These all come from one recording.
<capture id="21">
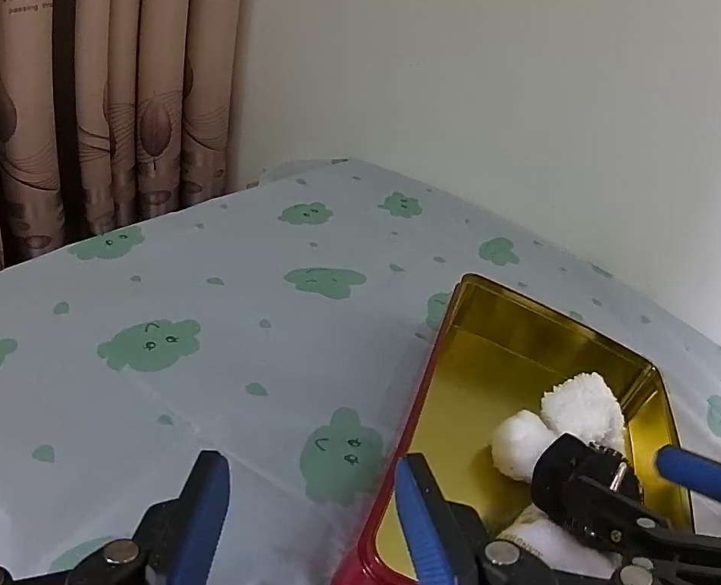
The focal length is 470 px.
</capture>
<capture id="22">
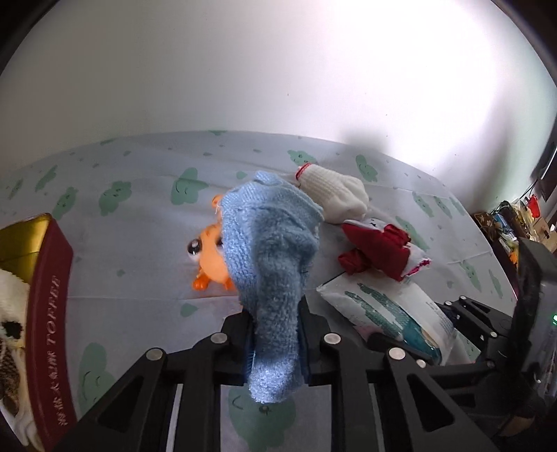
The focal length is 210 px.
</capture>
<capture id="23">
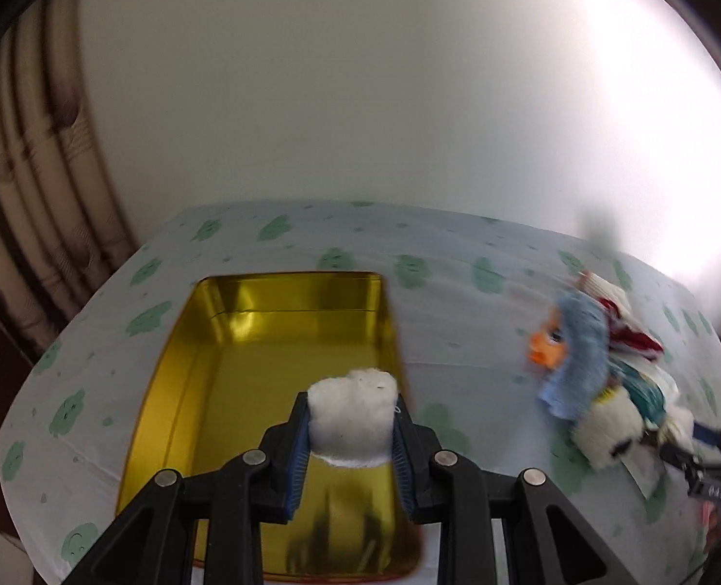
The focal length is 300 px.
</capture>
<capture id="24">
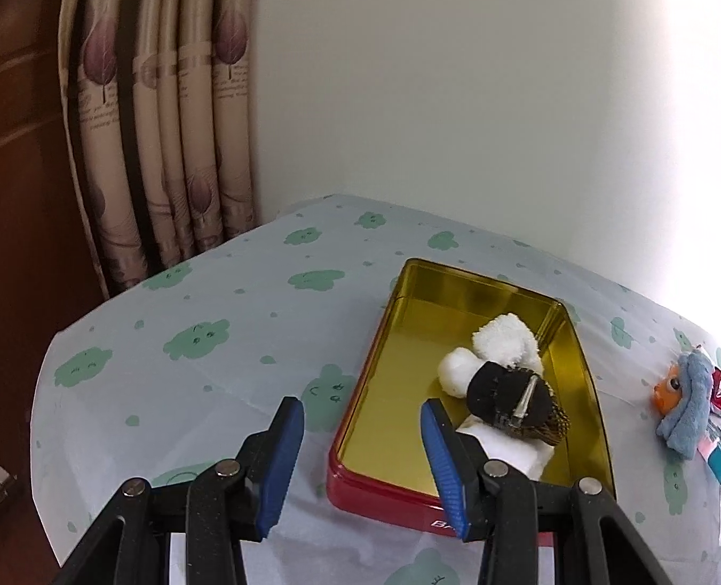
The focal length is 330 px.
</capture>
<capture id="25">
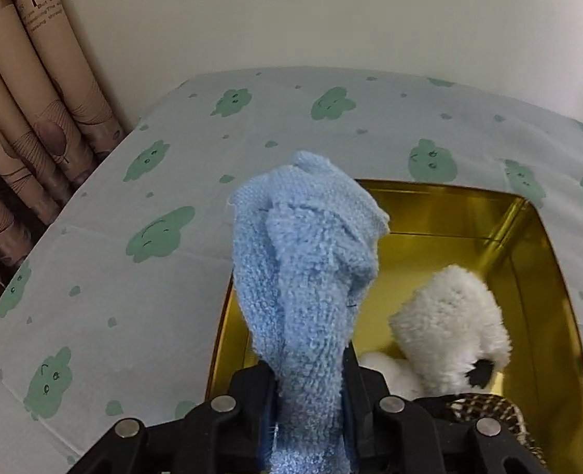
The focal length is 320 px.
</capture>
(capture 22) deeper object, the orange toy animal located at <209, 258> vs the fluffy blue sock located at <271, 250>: The orange toy animal.
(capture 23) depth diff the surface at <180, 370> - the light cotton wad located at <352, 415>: 0.103 m.
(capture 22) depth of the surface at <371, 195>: 0.303 m.
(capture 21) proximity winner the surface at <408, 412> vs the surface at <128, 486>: The surface at <128, 486>.
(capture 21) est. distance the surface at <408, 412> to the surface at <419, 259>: 0.202 m.
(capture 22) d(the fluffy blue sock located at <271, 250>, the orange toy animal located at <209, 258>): 0.068 m.
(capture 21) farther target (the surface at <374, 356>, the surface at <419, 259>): The surface at <419, 259>.
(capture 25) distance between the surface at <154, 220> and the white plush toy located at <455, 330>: 0.239 m.
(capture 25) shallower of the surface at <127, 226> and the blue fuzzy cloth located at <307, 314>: The blue fuzzy cloth located at <307, 314>.
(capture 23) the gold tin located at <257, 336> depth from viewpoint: 0.272 m.
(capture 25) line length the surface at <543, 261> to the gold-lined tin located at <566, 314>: 0.039 m.
